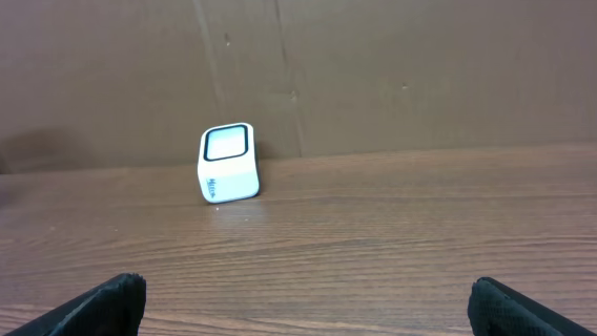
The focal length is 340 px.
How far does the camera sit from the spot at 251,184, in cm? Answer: approx. 54.8 centimetres
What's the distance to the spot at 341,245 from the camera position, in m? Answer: approx. 0.413 metres
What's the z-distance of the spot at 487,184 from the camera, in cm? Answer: approx. 48.3 centimetres
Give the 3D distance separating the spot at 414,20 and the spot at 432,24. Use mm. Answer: approx. 29 millimetres
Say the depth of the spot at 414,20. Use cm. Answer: approx. 53.8 centimetres
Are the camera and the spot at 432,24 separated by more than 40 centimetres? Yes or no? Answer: yes
